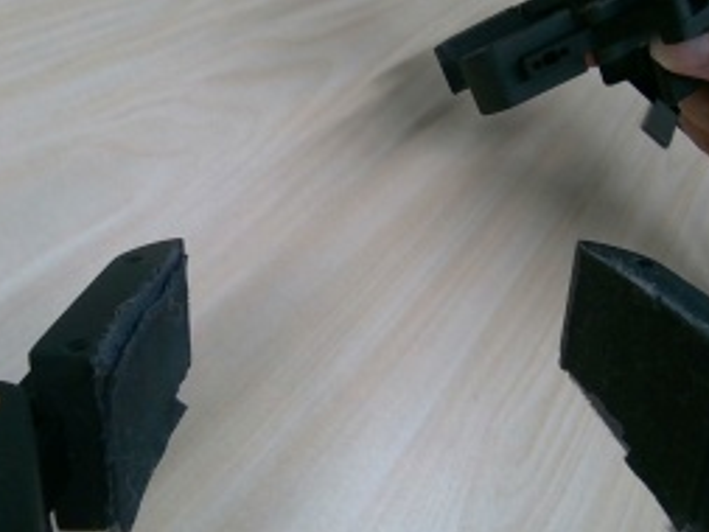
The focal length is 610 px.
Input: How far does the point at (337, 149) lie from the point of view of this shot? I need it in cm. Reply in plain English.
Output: From the viewpoint of this photo, the point at (337, 149) is 25.8 cm away.
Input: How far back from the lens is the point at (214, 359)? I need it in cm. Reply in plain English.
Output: The camera sees the point at (214, 359) at a depth of 18.9 cm.
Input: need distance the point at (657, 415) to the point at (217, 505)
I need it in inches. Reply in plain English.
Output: The segment joining the point at (657, 415) and the point at (217, 505) has a length of 4.9 in.
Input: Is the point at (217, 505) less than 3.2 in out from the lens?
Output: No
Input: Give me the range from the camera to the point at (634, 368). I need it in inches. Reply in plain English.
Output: The point at (634, 368) has a depth from the camera of 3.5 in.
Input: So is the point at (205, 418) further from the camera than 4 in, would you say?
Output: Yes
